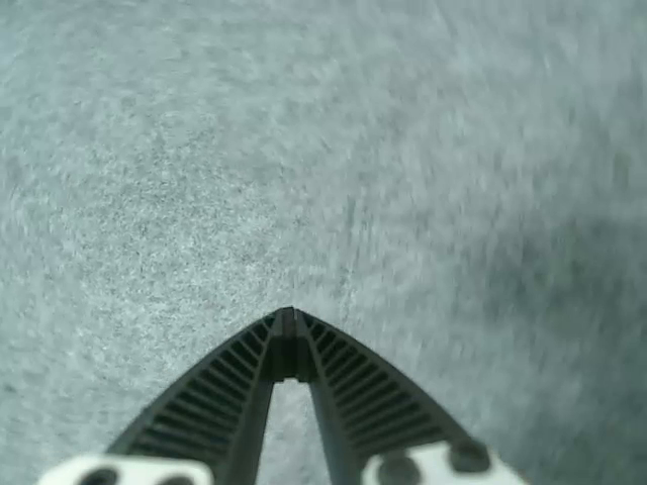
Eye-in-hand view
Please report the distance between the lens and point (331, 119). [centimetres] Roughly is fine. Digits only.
27
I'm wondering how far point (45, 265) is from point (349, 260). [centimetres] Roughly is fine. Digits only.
19
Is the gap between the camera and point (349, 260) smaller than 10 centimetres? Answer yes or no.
No
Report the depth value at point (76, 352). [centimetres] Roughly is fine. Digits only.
27
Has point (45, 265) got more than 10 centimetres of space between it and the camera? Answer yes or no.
Yes
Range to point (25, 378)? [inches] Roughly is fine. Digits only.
11
